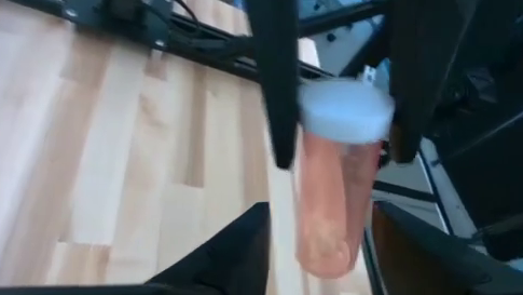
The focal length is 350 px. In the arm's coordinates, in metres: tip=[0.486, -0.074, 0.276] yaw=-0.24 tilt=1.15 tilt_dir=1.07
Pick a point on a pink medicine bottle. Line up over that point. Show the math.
Pink medicine bottle: pixel (346, 108)
Going straight down, the gripper lands at: (321, 217)
Offset right in the image ≈ -0.017 m (as if seen from straight overhead; perspective puts the point's pixel right of the landing spot)
Offset up in the image ≈ 0.005 m
Image right, in the arm's axes = (cos(yaw), sin(yaw)) = (cos(-0.24), sin(-0.24)) = (0.971, -0.238)
Image up, in the arm's axes = (-sin(yaw), cos(yaw)) = (0.238, 0.971)
Move = offset right × image right + offset up × image up = -0.017 × (0.971, -0.238) + 0.005 × (0.238, 0.971) = (-0.015, 0.009) m
Target = tip + move = (0.486, -0.074) + (-0.015, 0.009) = (0.471, -0.065) m
Length of the move = √((-0.015)² + 0.009²) = 0.017 m
Lined up before moving (within 0.02 m)? 0.017 < 0.02, so yes
